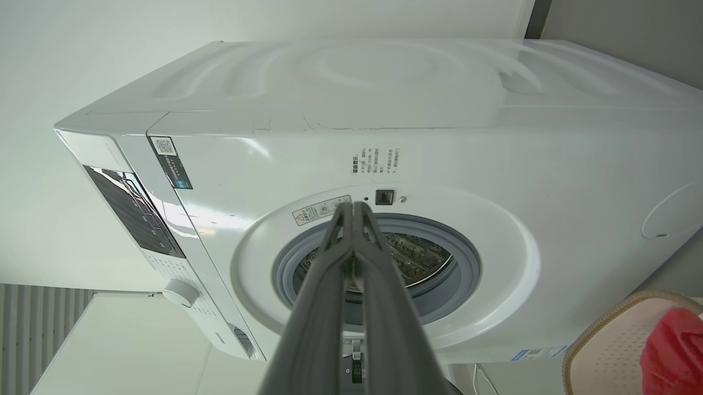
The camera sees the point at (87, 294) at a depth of 1405 mm.
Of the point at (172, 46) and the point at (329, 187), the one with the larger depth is the point at (172, 46).
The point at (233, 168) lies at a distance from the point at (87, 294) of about 1806 mm.
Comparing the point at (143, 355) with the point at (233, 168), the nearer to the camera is the point at (233, 168).
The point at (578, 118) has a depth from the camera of 273 mm.
